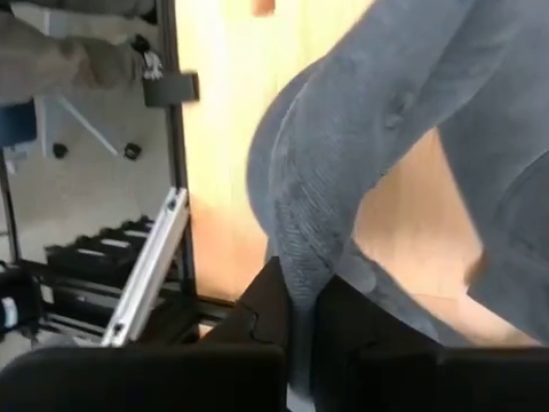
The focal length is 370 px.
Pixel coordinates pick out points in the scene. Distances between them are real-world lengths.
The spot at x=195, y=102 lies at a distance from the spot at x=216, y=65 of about 4 cm.
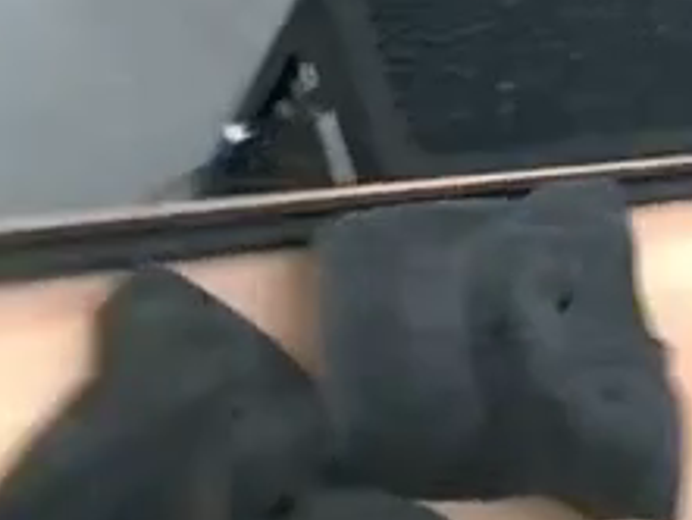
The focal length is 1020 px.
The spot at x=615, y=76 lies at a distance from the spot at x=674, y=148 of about 10 cm.
